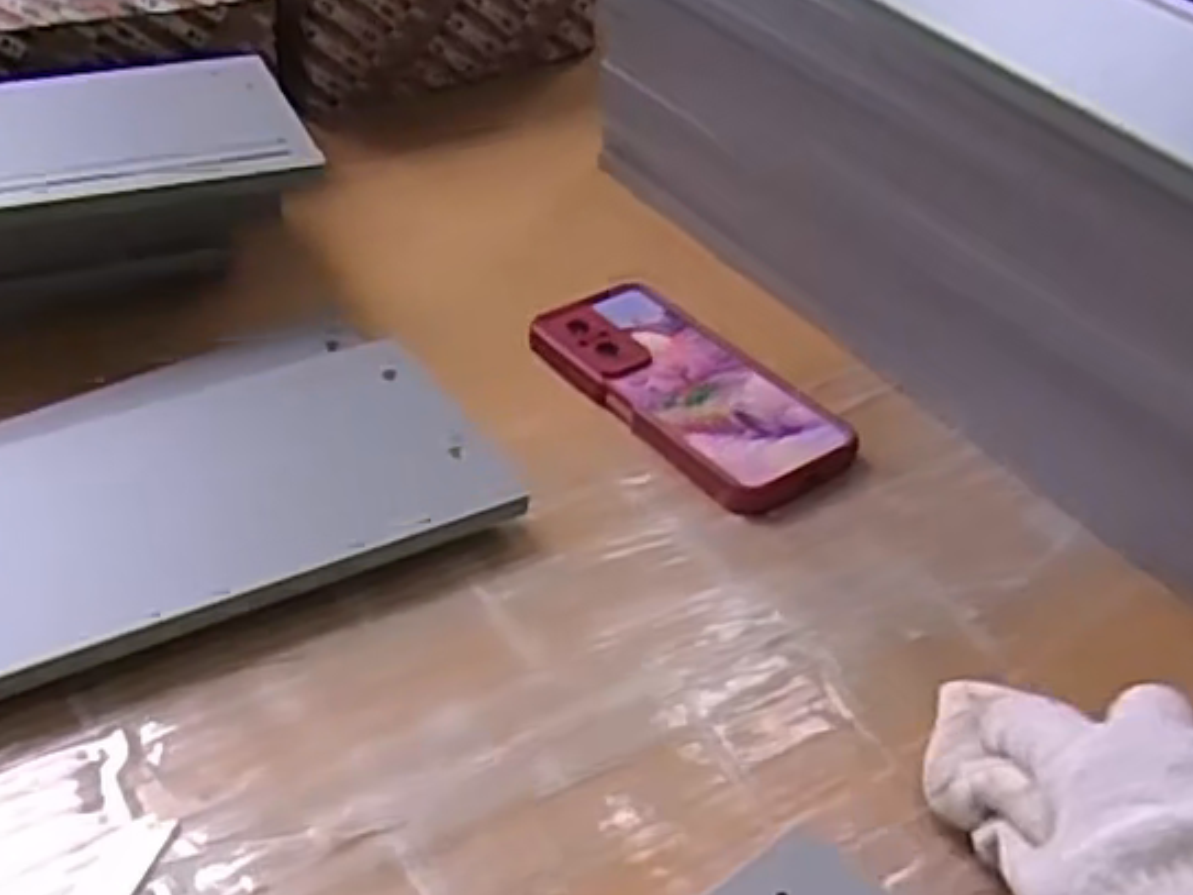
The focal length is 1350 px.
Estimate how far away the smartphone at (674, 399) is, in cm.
67.0
